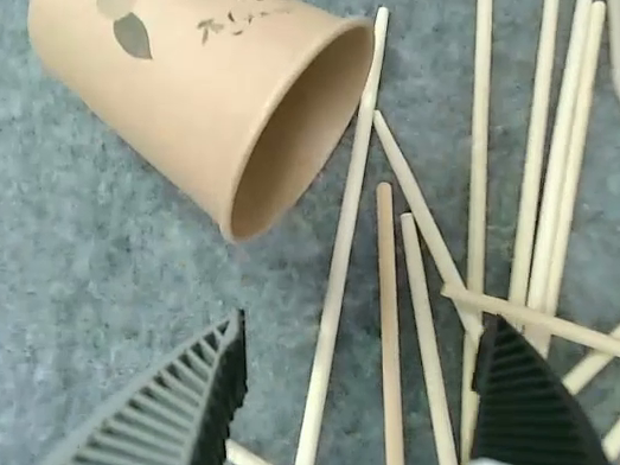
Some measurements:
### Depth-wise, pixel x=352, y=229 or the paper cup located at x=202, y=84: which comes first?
paper cup located at x=202, y=84

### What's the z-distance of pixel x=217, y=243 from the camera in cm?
18.2

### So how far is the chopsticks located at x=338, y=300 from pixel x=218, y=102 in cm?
8.2

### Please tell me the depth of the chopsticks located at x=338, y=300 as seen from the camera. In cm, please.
17.7

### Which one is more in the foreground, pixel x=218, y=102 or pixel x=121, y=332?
pixel x=218, y=102

